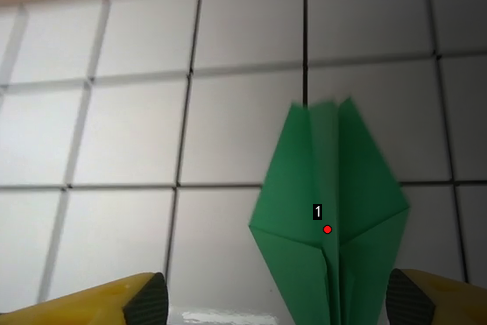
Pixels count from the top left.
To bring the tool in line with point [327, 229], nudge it right.
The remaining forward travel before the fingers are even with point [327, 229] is 11.1cm.
